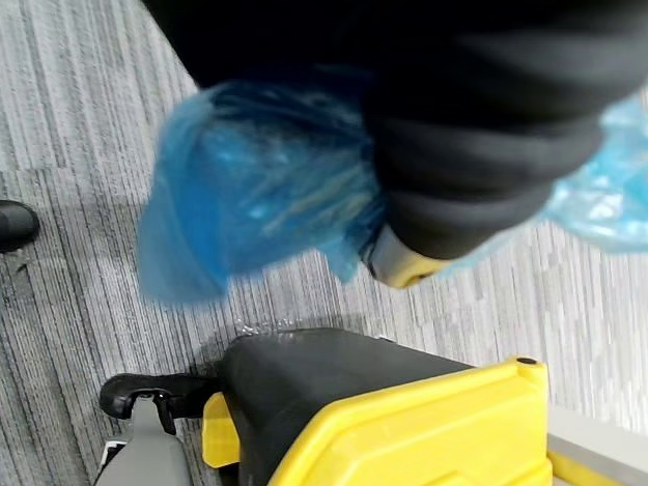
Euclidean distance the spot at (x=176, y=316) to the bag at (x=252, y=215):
53.8 centimetres
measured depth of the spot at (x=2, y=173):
47.6 centimetres
